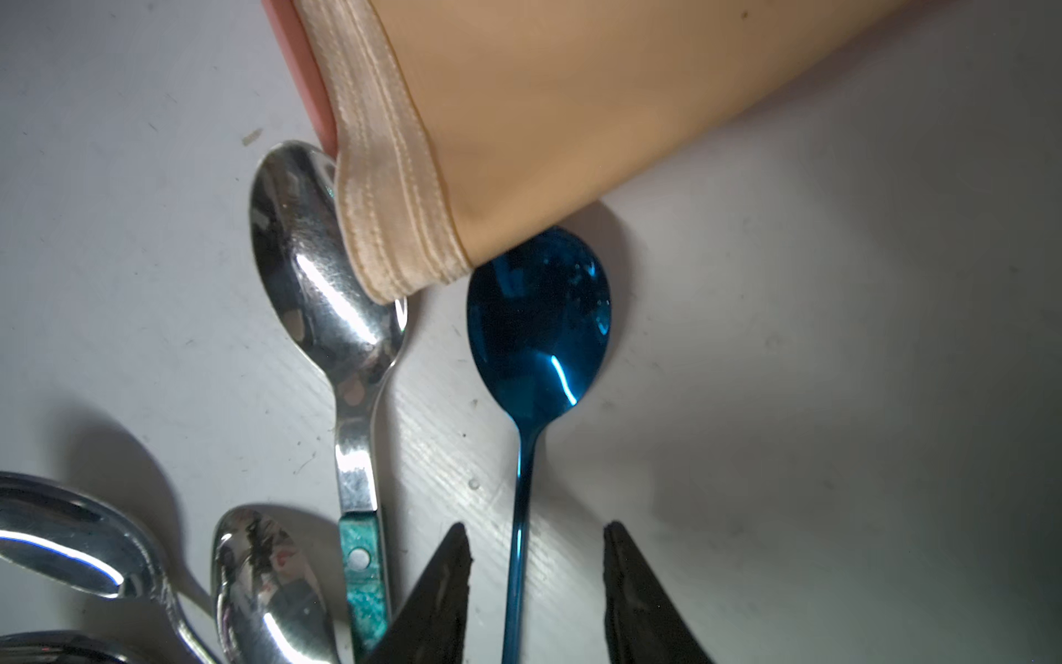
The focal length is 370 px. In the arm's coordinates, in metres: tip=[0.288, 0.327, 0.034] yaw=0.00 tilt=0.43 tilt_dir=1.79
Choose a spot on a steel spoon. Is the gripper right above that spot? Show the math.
Steel spoon: at (108, 572)
Where the gripper would land: (534, 503)
Gap right in the picture ≈ -0.137 m
Gap up in the picture ≈ -0.026 m
Picture right, in the arm's axes = (cos(yaw), sin(yaw)) = (cos(0.00), sin(0.00)) = (1.000, 0.000)
Picture up, in the arm's axes = (-sin(yaw), cos(yaw)) = (0.000, 1.000)
Move = gap right × picture right + gap up × picture up = -0.137 × (1.000, 0.000) + (-0.026) × (0.000, 1.000) = (-0.137, -0.026) m
Target = tip + move = (0.288, 0.327) + (-0.137, -0.026) = (0.151, 0.301) m
Length of the move = √((-0.137)² + (-0.026)²) = 0.139 m
Lined up (within 0.02 m)? 0.139 ≥ 0.02, so no
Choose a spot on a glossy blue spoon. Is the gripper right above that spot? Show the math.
Glossy blue spoon: at (540, 307)
Where the gripper would land: (534, 503)
Gap right in the picture ≈ 0.001 m
Gap up in the picture ≈ 0.056 m
Picture right, in the arm's axes = (cos(yaw), sin(yaw)) = (cos(0.00), sin(0.00)) = (1.000, 0.000)
Picture up, in the arm's axes = (-sin(yaw), cos(yaw)) = (0.000, 1.000)
Move = gap right × picture right + gap up × picture up = 0.001 × (1.000, 0.000) + 0.056 × (0.000, 1.000) = (0.001, 0.056) m
Target = tip + move = (0.288, 0.327) + (0.001, 0.056) = (0.289, 0.383) m
Length of the move = √(0.001² + 0.056²) = 0.056 m
Lined up (within 0.02 m)? 0.056 ≥ 0.02, so no
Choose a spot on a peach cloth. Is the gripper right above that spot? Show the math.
Peach cloth: at (521, 102)
Where the gripper would land: (534, 503)
Gap right in the picture ≈ -0.003 m
Gap up in the picture ≈ 0.104 m
Picture right, in the arm's axes = (cos(yaw), sin(yaw)) = (cos(0.00), sin(0.00)) = (1.000, 0.000)
Picture up, in the arm's axes = (-sin(yaw), cos(yaw)) = (0.000, 1.000)
Move = gap right × picture right + gap up × picture up = -0.003 × (1.000, 0.000) + 0.104 × (0.000, 1.000) = (-0.003, 0.104) m
Target = tip + move = (0.288, 0.327) + (-0.003, 0.104) = (0.285, 0.431) m
Length of the move = √((-0.003)² + 0.104²) = 0.104 m
Lined up (within 0.02 m)? 0.104 ≥ 0.02, so no
